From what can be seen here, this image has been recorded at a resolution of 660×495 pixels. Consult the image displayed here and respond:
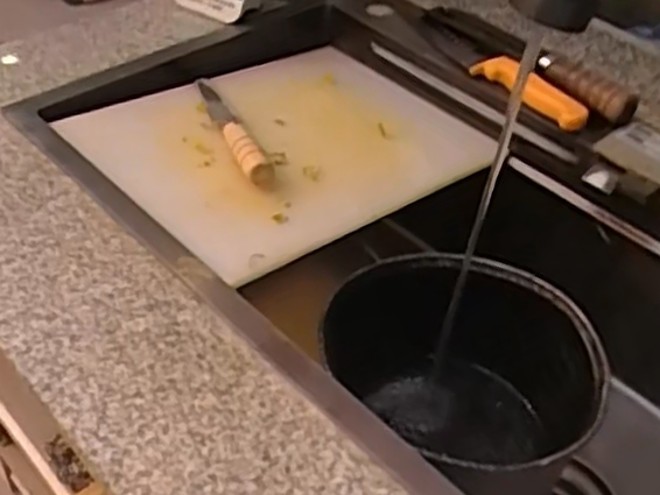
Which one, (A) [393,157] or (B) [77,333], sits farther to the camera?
(A) [393,157]

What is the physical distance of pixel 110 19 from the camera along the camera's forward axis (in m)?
0.822

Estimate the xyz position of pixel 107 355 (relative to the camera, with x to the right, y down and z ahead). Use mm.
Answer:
(-151, 74, 547)

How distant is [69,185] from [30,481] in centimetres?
52.6

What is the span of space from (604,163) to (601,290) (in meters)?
0.135

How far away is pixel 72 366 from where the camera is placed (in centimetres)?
53.9

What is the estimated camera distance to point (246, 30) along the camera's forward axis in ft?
2.734

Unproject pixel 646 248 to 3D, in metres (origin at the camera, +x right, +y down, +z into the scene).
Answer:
(0.292, 0.001, 0.759)

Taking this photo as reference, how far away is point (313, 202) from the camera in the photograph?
69.7 cm

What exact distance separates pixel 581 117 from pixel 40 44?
1.705ft

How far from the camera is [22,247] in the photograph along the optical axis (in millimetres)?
615

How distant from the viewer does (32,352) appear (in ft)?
1.782

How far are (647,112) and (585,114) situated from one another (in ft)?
0.277

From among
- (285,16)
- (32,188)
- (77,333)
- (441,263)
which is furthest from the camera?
(285,16)

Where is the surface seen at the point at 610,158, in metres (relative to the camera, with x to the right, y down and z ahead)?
(0.247, -0.078, 0.724)

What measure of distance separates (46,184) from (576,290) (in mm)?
507

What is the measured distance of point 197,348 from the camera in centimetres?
55.2

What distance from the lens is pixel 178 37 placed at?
2.693 feet

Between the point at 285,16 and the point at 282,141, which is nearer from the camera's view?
the point at 282,141

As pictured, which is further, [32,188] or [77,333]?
[32,188]

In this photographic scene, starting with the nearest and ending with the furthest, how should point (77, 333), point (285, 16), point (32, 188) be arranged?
point (77, 333)
point (32, 188)
point (285, 16)

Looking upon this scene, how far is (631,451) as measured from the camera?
2.533ft

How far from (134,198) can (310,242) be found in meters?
0.159
